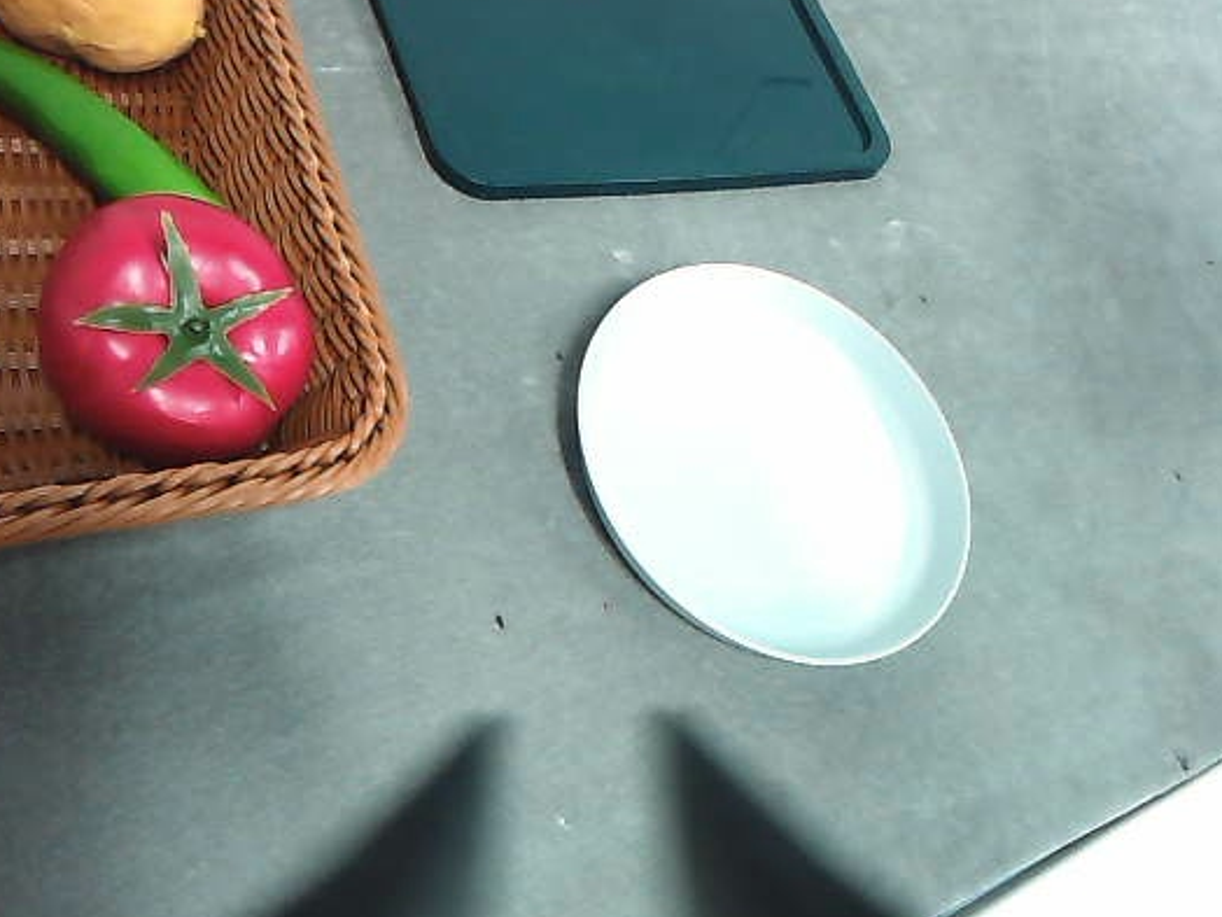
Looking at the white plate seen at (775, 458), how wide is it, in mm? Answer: 188
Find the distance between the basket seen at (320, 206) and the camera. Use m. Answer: 0.353
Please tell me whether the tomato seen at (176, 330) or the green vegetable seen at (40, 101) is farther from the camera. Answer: green vegetable
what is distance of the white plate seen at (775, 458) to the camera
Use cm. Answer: 46.0
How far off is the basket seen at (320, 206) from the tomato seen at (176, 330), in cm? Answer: 7.8
